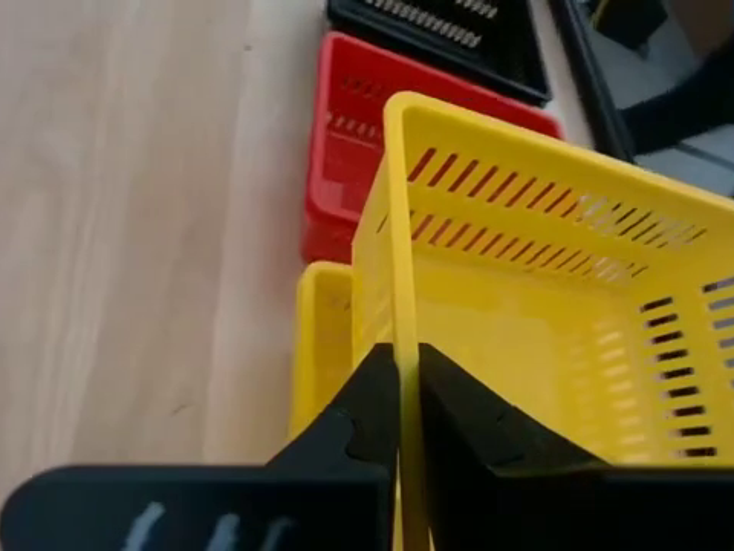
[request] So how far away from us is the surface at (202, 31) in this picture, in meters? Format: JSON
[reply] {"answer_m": 0.30}
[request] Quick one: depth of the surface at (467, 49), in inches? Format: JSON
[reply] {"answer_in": 16}
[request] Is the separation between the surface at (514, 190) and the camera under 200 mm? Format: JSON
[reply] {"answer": true}
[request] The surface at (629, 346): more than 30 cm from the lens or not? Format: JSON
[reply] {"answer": false}
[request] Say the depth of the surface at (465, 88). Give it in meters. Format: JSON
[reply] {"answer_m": 0.28}
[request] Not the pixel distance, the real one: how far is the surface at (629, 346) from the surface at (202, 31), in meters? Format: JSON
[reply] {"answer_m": 0.29}
